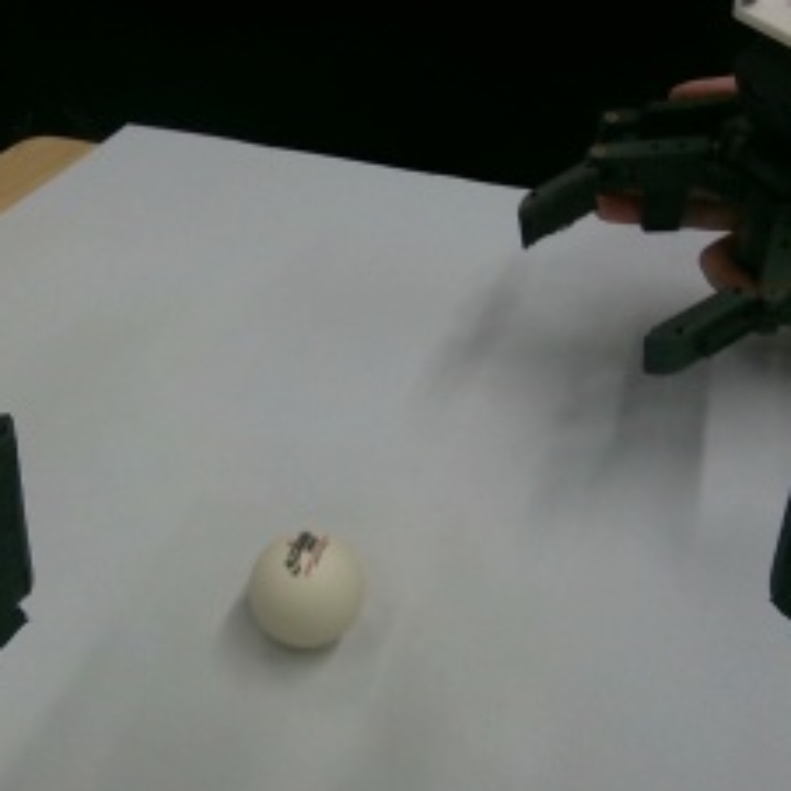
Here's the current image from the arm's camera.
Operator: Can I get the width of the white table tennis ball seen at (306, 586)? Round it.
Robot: 0.04 meters.
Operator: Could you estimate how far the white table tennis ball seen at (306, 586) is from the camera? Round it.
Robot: 0.25 meters.
